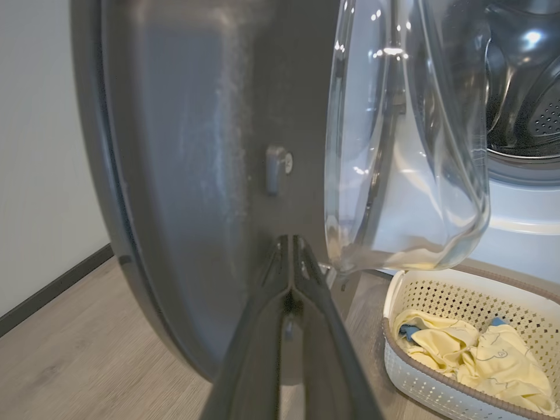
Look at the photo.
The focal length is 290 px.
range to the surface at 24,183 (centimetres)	61
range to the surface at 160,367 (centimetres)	62
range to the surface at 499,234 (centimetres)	47
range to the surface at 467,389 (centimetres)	35
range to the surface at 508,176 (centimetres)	43
